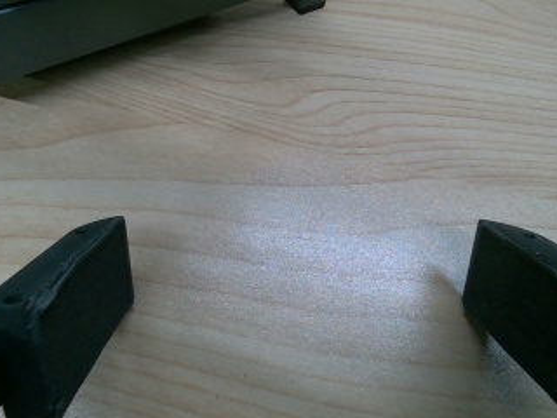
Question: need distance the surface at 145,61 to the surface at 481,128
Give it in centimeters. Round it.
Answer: around 7 cm

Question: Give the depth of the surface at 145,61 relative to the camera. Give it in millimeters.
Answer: around 82 mm

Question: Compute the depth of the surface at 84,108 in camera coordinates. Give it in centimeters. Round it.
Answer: around 8 cm

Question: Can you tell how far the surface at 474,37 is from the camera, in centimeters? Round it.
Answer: around 9 cm

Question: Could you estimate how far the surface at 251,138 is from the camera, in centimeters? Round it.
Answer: around 7 cm

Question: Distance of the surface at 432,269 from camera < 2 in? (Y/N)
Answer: N

